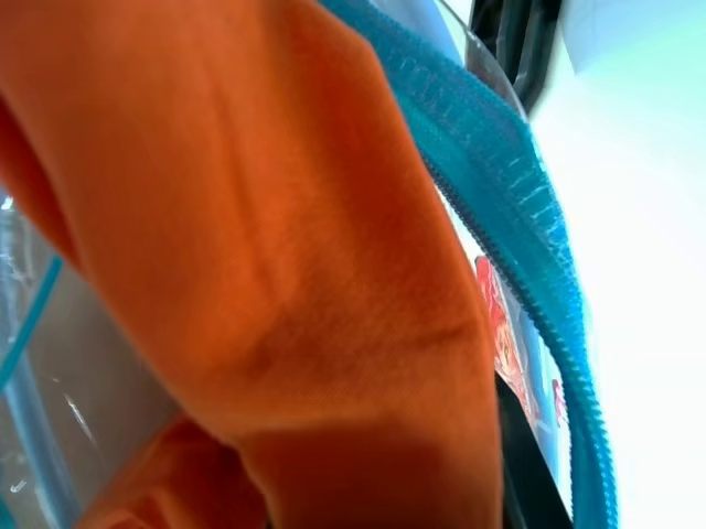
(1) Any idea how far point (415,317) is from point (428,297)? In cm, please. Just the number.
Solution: 0.4
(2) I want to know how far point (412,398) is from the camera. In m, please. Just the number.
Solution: 0.061
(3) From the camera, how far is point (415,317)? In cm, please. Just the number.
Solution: 6.2
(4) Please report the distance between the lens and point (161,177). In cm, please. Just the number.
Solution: 7.1
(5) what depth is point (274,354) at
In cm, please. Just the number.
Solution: 6.5
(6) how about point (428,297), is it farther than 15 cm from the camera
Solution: no
